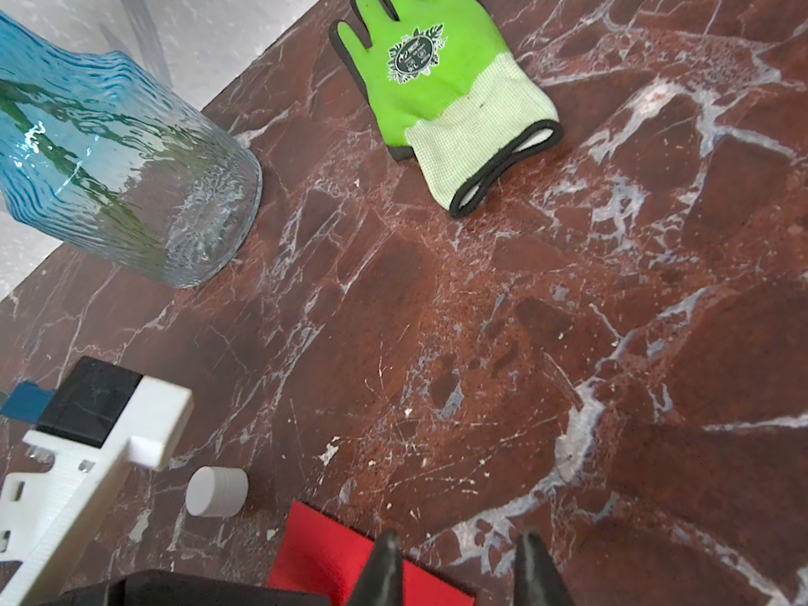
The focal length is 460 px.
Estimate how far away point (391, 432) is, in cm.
23.3
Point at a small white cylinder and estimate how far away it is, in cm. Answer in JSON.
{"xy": [218, 485], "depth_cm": 25.0}
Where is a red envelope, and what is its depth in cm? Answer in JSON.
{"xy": [322, 555], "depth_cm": 22.2}
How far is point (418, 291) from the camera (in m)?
0.26
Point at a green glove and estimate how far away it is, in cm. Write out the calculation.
Location: (463, 113)
Edges: (378, 125), (501, 36)
Apparent span = √((501 − 378)² + (125 − 36)²) = 152 px
Physical span ≈ 9.1 cm
Distance = focal length × physical span / apparent span = 460 × 9.1 / 152 = 27.5 cm
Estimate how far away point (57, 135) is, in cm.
27.2
